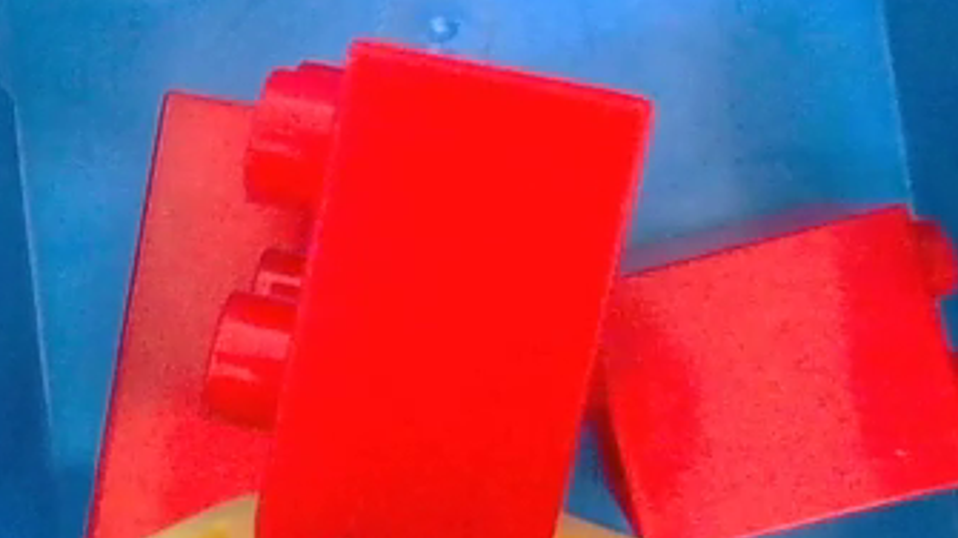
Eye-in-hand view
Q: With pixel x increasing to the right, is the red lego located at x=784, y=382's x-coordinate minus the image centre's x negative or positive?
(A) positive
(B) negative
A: A
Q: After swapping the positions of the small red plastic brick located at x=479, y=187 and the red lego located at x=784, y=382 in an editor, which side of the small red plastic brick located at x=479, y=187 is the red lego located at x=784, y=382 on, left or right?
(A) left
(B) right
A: A
